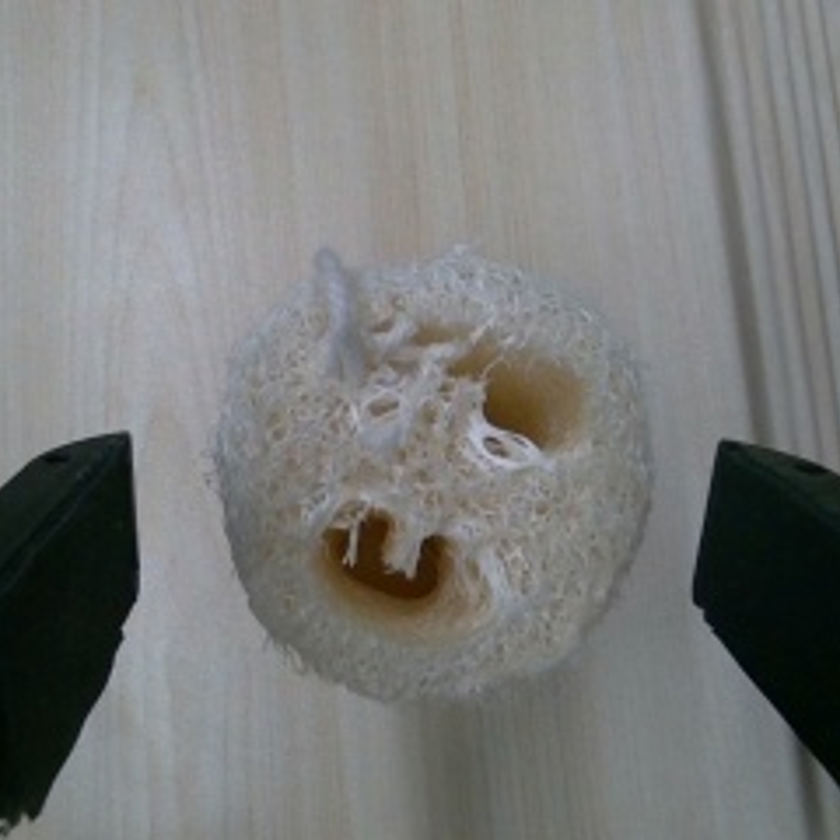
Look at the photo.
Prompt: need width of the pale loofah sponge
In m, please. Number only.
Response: 0.058

